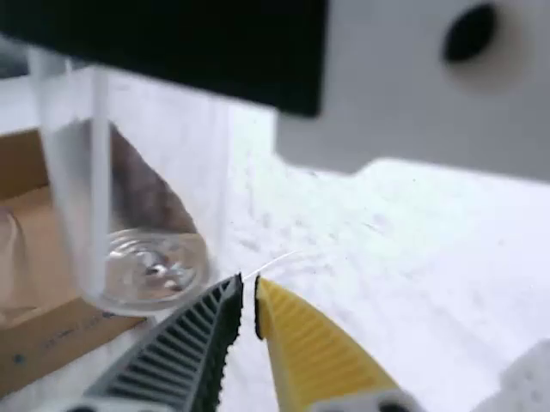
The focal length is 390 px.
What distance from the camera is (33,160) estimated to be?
354 mm

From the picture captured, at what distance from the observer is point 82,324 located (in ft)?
0.807

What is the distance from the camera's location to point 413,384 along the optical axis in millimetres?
249

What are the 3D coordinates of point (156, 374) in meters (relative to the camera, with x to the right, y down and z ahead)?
(-0.026, 0.037, 0.085)

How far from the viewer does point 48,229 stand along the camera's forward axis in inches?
13.01

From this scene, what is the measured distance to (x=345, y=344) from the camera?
10.0cm

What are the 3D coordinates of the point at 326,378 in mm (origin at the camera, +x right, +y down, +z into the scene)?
(11, 39, 87)

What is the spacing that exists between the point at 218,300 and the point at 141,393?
0.127 ft

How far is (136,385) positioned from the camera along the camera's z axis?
0.082m

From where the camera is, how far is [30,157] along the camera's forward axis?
0.353 meters

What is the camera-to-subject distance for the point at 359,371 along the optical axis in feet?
0.292

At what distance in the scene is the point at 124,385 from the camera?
8.2 cm

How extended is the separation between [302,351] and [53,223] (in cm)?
31.1

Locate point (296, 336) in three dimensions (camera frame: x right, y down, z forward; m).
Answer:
(0.005, 0.035, 0.104)
